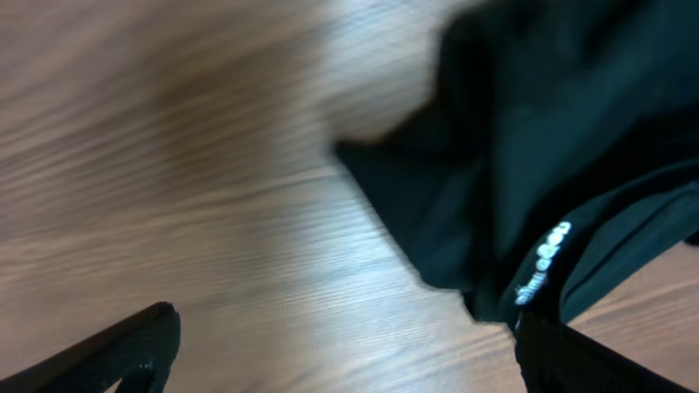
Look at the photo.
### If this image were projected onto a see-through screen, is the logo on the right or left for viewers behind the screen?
left

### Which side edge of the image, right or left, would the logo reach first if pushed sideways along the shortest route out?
right

